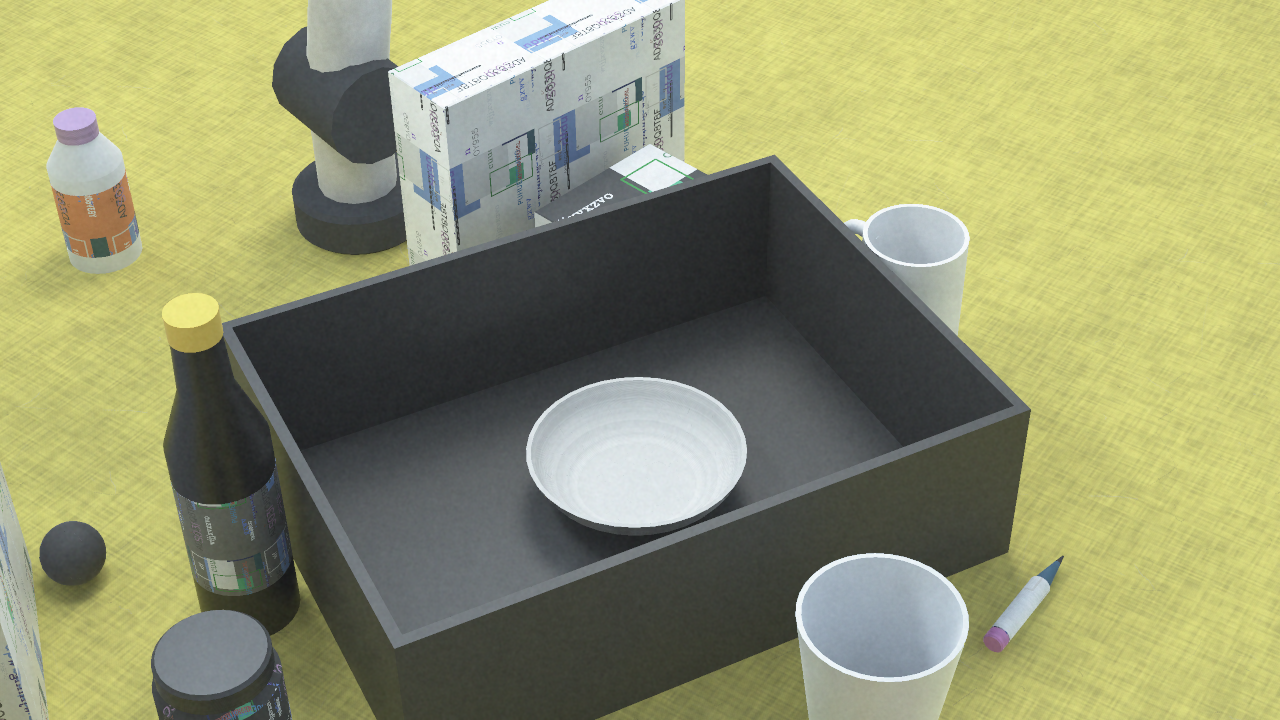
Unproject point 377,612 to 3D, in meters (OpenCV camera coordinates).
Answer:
(-0.138, 0.133, 1.020)

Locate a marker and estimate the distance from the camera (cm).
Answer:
(1021, 608), 116.0 cm

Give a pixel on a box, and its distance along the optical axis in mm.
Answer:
[532,114], 1355 mm

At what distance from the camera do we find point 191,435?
1068mm

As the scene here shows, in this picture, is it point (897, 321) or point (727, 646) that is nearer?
point (727, 646)

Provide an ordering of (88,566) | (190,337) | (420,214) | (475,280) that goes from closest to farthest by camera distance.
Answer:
(190,337), (88,566), (475,280), (420,214)

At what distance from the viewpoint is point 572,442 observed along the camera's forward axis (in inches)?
50.11

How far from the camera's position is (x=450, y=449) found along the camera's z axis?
1288 mm

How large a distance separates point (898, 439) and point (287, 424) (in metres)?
0.403

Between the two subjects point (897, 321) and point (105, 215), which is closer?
point (897, 321)

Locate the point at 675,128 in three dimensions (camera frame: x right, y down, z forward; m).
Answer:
(0.027, -0.176, 1.469)

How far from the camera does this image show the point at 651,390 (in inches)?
50.72

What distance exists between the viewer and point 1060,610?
1.176 meters

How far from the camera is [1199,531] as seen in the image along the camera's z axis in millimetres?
1226

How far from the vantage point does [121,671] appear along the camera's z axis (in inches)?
45.18

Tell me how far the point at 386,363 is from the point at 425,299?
2.07 inches

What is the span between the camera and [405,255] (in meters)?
1.457

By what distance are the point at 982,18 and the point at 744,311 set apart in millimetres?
473

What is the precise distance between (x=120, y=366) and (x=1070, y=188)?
73.1 centimetres
